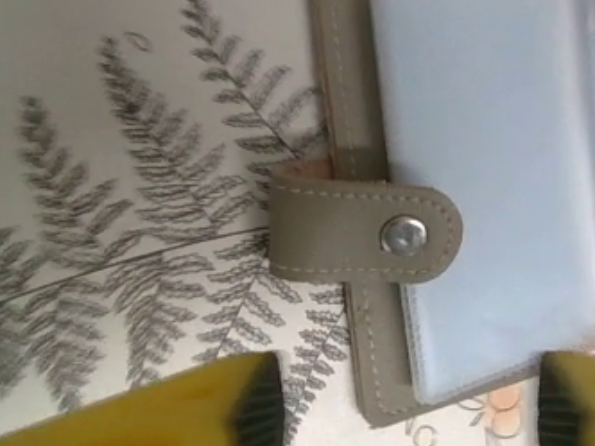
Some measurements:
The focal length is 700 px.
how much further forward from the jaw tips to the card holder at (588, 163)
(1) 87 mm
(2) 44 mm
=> (1)
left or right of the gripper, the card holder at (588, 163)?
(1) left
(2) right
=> (2)
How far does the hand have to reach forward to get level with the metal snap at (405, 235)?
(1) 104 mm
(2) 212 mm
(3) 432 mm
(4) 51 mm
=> (4)
